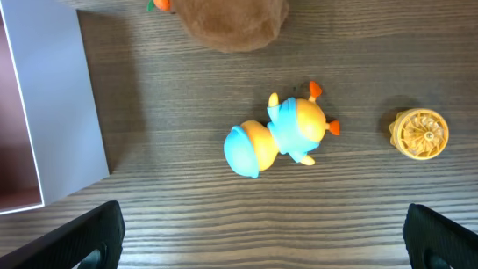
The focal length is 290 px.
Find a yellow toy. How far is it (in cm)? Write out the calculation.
Pixel: (419, 131)
Opposite edges: (391, 134), (448, 134)
Size in the image = 448 - 391 = 57 px
True size ≈ 5.4 cm
Depth = focal length * true size / size in the image = 290 * 5.4 / 57 = 27.5 cm
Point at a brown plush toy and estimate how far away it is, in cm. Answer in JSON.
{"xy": [228, 3], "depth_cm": 21.8}
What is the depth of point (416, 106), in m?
0.30
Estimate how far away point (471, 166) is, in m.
0.30
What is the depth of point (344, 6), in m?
0.30
